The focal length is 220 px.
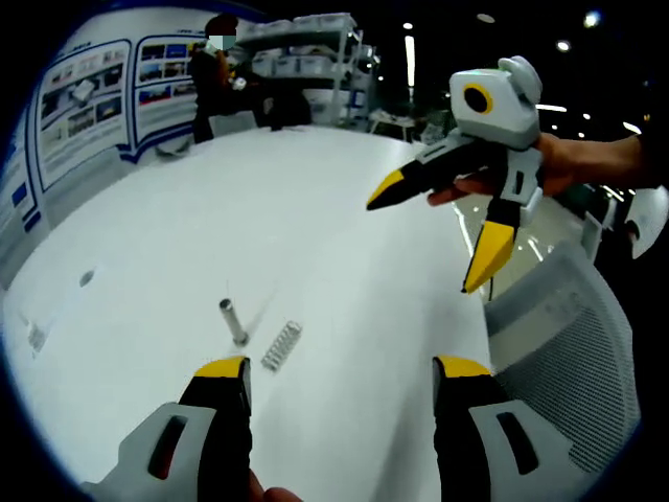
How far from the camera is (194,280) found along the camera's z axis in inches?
9.33

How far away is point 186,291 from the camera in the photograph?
8.73 inches

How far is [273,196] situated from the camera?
433 mm

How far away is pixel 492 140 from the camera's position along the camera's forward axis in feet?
0.446

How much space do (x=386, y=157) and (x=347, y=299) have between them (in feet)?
2.500

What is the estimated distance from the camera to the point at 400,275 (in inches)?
11.41

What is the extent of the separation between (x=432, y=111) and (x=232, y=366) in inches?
251.79

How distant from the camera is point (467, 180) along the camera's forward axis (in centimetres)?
17.4

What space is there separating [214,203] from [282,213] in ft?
0.509

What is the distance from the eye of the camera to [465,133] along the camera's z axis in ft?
0.520

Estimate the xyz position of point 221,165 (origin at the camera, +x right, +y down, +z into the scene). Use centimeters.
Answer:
(-36.3, -28.1, 58.1)

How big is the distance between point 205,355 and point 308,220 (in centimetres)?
26.7

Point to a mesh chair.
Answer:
[569, 345]

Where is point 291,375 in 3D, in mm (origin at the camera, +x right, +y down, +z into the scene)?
(-41, 105, 172)

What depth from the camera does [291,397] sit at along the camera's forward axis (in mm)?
156

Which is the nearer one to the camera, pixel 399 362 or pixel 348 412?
pixel 348 412

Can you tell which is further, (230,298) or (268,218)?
(268,218)

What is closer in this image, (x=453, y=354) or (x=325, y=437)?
(x=325, y=437)
